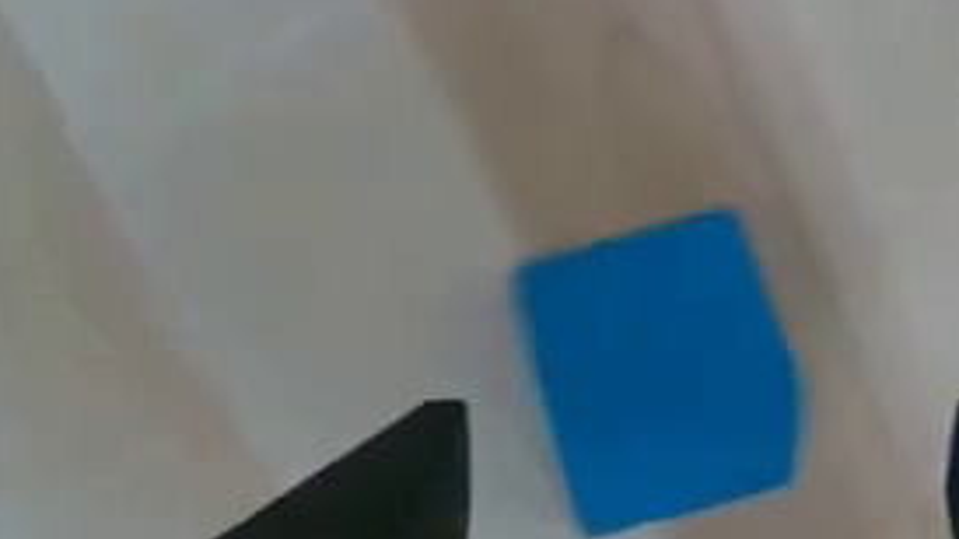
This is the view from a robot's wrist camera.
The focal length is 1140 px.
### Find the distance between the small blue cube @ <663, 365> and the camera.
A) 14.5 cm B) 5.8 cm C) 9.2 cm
A) 14.5 cm

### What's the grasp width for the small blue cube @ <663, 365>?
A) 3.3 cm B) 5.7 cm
A) 3.3 cm

